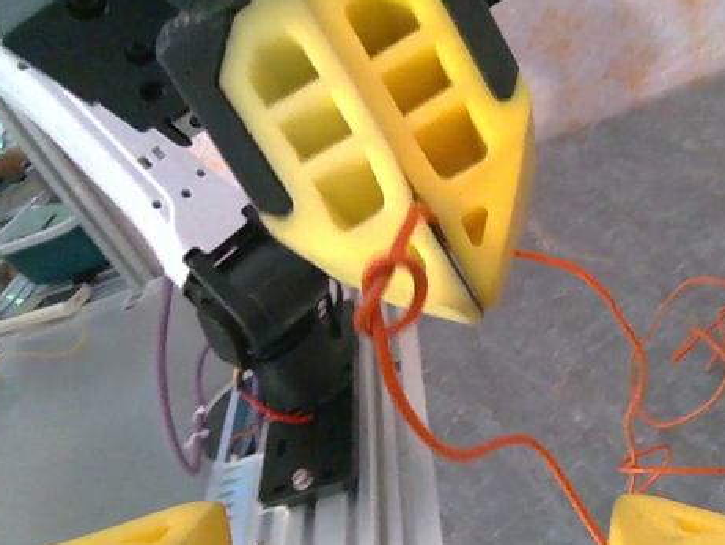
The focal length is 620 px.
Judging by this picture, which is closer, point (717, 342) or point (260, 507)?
point (717, 342)

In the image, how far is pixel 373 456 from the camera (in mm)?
410

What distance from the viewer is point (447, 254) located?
10.4cm

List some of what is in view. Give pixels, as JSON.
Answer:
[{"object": "knotted cable", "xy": [397, 296]}]

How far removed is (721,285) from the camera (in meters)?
0.398

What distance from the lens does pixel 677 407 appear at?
34.1cm

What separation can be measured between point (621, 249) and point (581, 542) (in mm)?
248

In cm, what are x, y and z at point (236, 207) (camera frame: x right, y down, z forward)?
(-7.9, -4.1, 39.8)

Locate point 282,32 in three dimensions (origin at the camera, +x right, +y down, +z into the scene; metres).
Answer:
(-0.013, -0.040, 0.105)

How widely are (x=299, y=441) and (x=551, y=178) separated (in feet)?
1.153

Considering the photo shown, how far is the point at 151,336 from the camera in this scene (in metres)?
0.674

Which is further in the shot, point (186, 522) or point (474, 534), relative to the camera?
point (474, 534)

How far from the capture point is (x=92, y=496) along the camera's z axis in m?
0.499

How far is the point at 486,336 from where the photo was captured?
0.457 m

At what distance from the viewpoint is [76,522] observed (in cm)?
48.2

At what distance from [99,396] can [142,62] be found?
55.3cm

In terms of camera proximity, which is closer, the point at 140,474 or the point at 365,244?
the point at 365,244

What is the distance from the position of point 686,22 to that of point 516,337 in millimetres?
427
